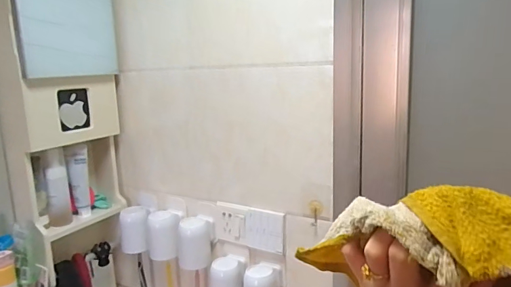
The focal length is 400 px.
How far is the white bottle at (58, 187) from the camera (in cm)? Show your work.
Edges: (51, 149), (61, 226)
Physical size ≈ 17.6 cm
Size in the image = √((61 − 51)² + (226 − 149)²) = 78 px
Distance from the camera = focal length × physical size ÷ size in the image = 400 × 17.6 ÷ 78 = 90.3 cm
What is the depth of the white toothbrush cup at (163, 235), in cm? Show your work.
Edges: (162, 210), (162, 261)
Physical size ≈ 12.1 cm
Size in the image = 261 − 210 = 51 px
Distance from the camera = focal length × physical size ÷ size in the image = 400 × 12.1 ÷ 51 = 94.9 cm
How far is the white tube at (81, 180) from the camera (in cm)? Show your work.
Edges: (76, 144), (82, 216)
Physical size ≈ 17.4 cm
Size in the image = √((82 − 76)² + (216 − 144)²) = 72 px
Distance from the camera = focal length × physical size ÷ size in the image = 400 × 17.4 ÷ 72 = 96.7 cm
